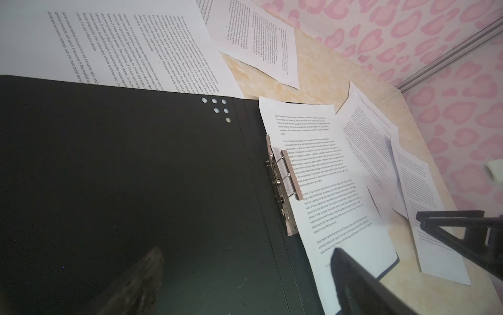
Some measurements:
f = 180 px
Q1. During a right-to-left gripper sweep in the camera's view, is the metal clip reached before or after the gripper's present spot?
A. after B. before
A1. B.

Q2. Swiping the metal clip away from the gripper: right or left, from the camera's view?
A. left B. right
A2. B.

